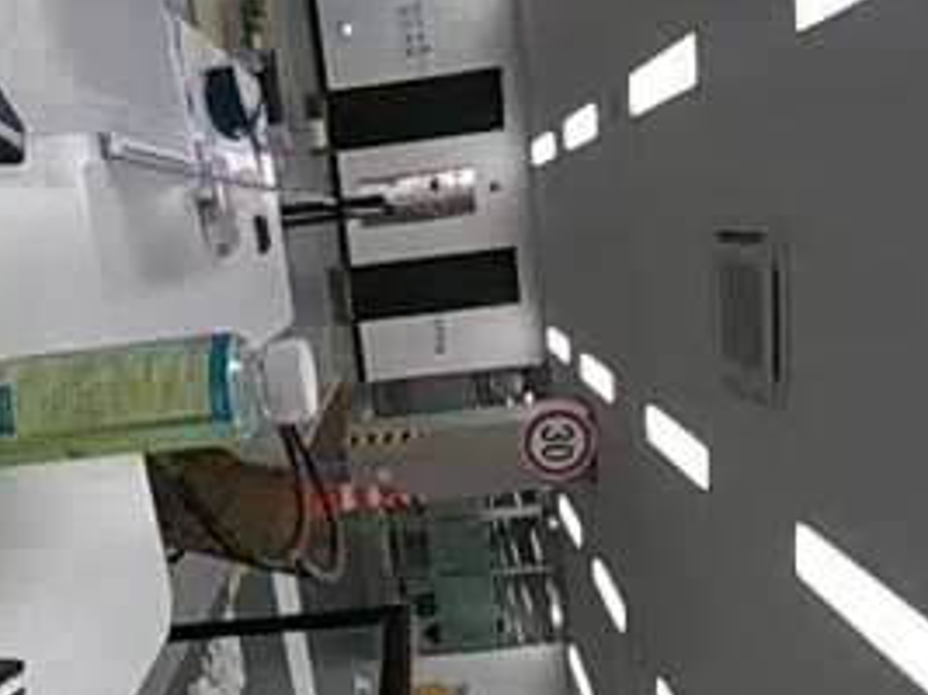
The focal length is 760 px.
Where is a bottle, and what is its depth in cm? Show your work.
Pixel: (182, 394)
Edges: (123, 350), (132, 450)
Size in the image = √((132 − 123)² + (450 − 350)²) = 100 px
Actual size ≈ 5.1 cm
Depth = focal length × actual size ÷ size in the image = 760 × 5.1 ÷ 100 = 38.8 cm
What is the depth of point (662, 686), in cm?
632.2
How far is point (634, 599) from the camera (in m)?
7.02
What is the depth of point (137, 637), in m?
0.57
